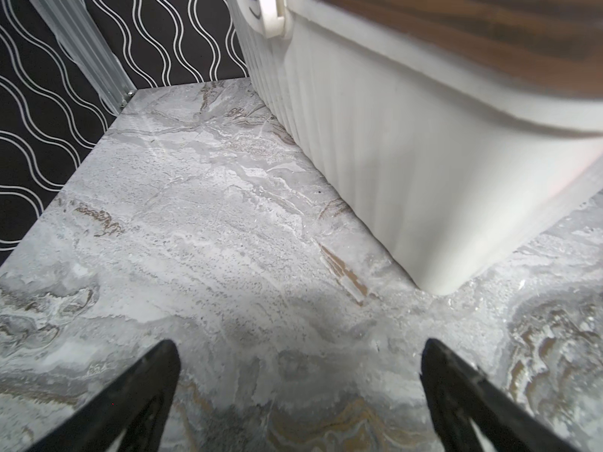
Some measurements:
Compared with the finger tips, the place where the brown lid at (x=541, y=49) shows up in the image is higher.
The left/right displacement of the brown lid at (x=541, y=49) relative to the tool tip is 0.050 m right.
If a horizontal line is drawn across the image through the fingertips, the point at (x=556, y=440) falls below it.
